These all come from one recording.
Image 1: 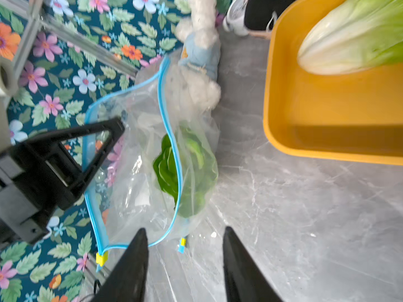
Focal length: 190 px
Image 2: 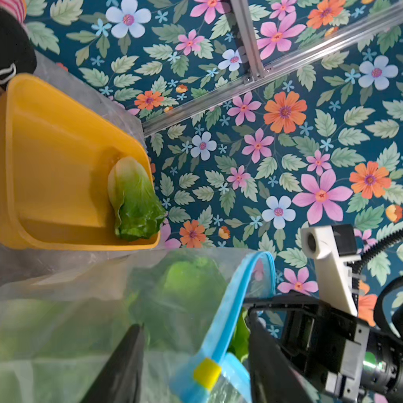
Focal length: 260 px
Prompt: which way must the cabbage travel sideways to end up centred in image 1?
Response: left

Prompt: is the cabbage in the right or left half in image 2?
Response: left

